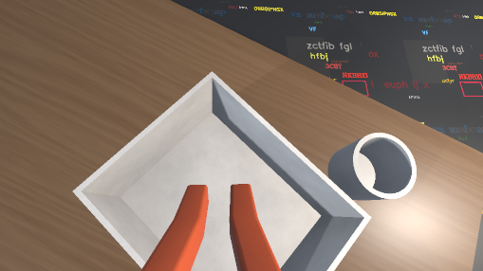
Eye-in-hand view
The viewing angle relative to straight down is 16°.
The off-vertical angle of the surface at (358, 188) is 0°.
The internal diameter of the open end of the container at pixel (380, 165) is 4.9 cm.
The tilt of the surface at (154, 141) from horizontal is 90°.
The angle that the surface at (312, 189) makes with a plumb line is 0°.
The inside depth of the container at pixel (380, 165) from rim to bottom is 5.5 cm.
